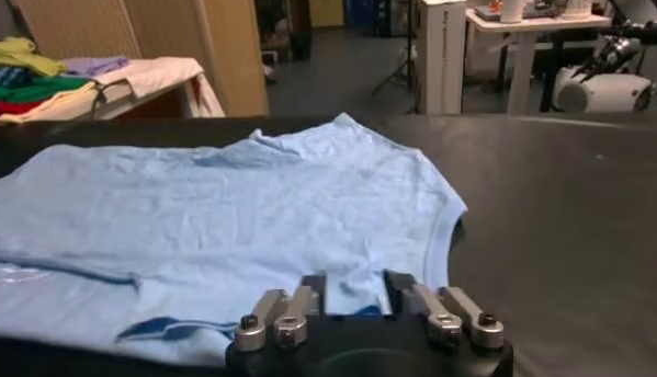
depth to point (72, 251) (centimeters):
33
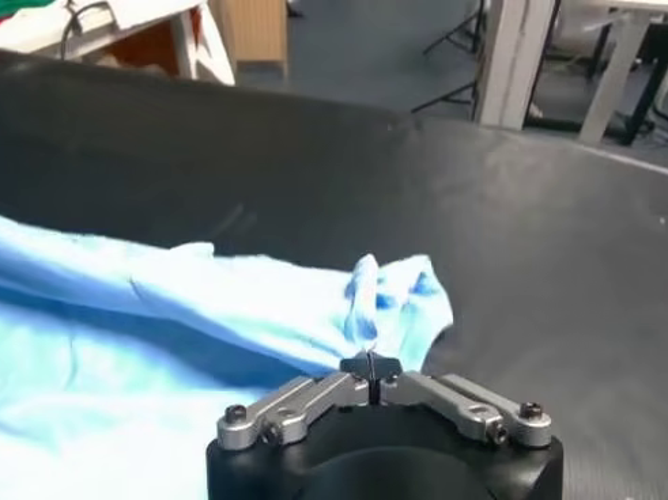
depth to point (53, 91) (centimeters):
60
